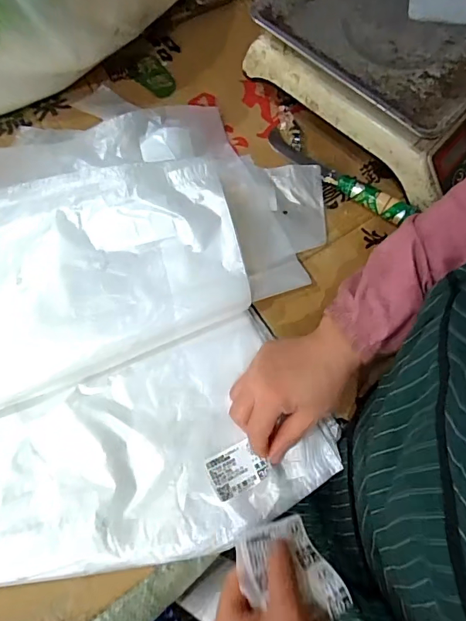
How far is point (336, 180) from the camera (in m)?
0.503
